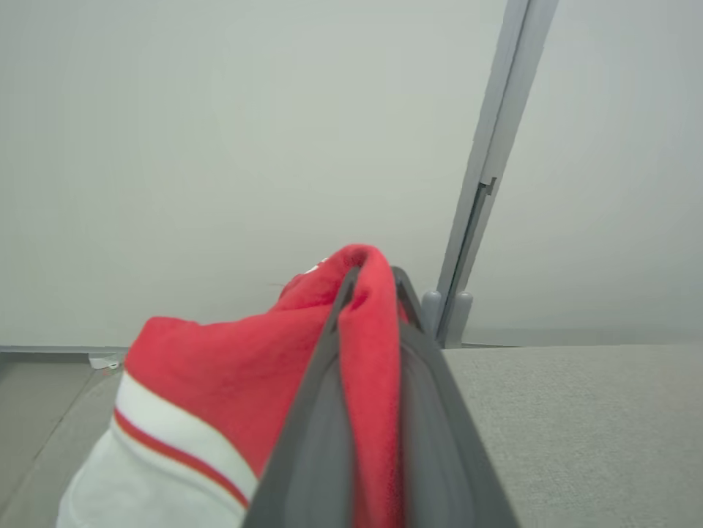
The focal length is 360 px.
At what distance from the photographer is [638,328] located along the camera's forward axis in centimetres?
84.6

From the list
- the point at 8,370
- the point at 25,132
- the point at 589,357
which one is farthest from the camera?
the point at 8,370

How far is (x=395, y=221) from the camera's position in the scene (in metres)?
0.653

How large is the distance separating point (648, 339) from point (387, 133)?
2.905 feet

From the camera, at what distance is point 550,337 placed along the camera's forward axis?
2.809 feet

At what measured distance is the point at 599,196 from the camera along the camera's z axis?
0.626 m

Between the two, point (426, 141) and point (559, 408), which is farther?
point (426, 141)

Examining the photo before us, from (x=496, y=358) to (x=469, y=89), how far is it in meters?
0.395

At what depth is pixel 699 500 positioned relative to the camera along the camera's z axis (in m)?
0.305

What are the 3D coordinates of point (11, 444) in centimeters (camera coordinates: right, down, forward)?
(-64.6, 34.3, 70.9)

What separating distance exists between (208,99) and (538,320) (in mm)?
807

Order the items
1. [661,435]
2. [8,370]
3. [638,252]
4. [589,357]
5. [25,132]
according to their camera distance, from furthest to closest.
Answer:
1. [8,370]
2. [638,252]
3. [25,132]
4. [589,357]
5. [661,435]

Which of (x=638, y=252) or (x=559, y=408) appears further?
(x=638, y=252)

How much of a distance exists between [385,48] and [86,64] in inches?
16.13

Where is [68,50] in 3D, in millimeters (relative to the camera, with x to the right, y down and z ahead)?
(-379, -285, 487)

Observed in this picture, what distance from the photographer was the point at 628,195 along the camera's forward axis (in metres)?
0.624

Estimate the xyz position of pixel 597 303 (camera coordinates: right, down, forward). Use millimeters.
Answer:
(579, 96, 791)

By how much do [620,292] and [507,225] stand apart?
0.368 meters

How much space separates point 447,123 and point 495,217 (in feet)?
0.683

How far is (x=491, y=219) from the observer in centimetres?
65.7

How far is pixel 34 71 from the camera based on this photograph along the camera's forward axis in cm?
50.0

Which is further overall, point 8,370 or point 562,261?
point 8,370

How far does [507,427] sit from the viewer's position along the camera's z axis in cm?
37.7
